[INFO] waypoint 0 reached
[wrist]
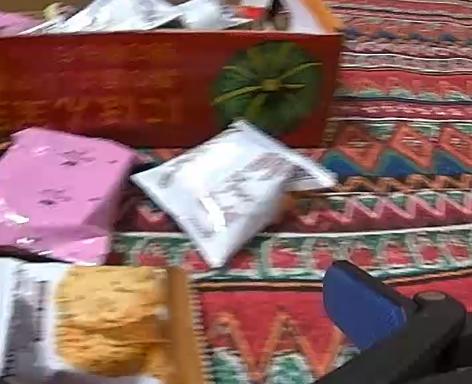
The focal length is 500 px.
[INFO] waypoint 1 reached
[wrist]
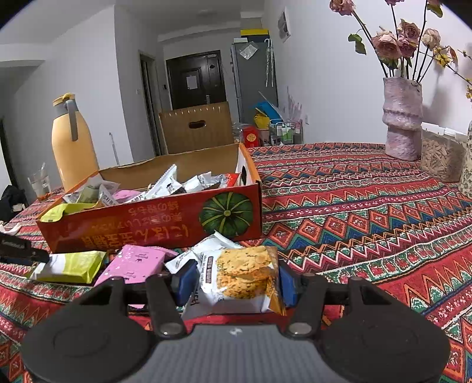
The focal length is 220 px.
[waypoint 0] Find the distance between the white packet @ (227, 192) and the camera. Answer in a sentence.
Along the camera's viewing axis, the white packet @ (227, 192) is 21.5 cm out.
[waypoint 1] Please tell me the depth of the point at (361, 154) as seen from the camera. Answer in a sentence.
The range from the camera to the point at (361, 154) is 54.5 cm.
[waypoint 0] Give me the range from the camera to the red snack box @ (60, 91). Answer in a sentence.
The red snack box @ (60, 91) has a depth from the camera of 23.8 cm.
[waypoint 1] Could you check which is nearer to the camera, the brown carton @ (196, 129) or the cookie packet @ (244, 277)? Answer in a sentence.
In the comparison between the brown carton @ (196, 129) and the cookie packet @ (244, 277), the closer to the camera is the cookie packet.
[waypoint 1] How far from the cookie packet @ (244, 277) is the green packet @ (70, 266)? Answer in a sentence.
The green packet @ (70, 266) and the cookie packet @ (244, 277) are 21.7 cm apart.
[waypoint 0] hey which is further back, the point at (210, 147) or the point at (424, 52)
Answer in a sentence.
Comparing the point at (424, 52) and the point at (210, 147), the more distant object is the point at (424, 52).
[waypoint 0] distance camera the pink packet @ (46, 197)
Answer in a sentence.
The camera sees the pink packet @ (46, 197) at a depth of 20.3 cm.
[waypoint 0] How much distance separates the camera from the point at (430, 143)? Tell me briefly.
The point at (430, 143) sits 29.9 cm from the camera.
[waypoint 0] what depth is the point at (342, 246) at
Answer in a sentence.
The z-distance from the camera to the point at (342, 246) is 22.4 cm.
